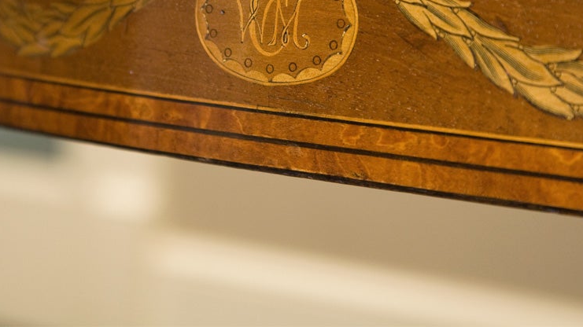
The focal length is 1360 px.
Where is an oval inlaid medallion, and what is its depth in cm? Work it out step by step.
Location: (276, 16)
Edges: (197, 1), (355, 31)
Size in pixels = √((355 − 197)² + (31 − 1)²) = 161 px
Actual size ≈ 5.5 cm
Depth = focal length × actual size / size in pixels = 1360 × 5.5 / 161 = 46.5 cm
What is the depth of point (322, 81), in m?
0.464
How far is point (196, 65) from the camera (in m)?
0.482
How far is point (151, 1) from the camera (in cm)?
48.5
